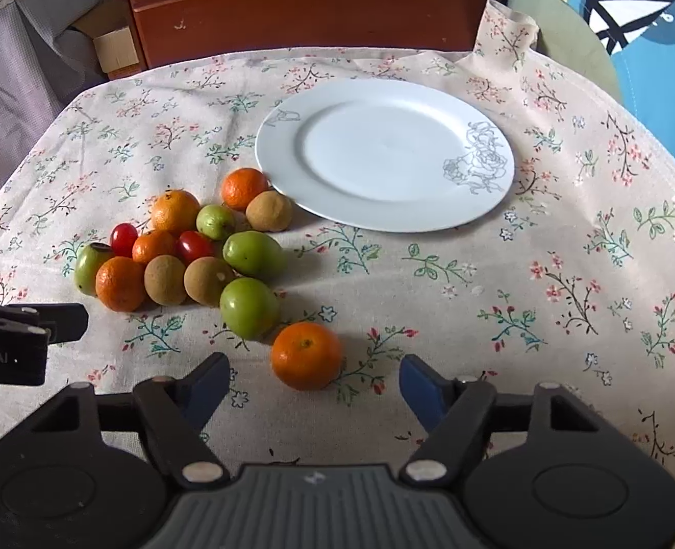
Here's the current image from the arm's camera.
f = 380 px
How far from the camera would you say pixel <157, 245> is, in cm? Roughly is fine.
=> 21 centimeters
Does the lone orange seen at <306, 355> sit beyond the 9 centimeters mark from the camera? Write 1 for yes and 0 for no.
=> 1
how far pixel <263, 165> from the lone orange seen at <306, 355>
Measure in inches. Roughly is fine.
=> 6 inches
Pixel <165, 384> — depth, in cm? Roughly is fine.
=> 9 centimeters
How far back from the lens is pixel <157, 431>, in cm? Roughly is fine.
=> 7 centimeters
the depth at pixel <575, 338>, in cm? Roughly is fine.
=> 19 centimeters
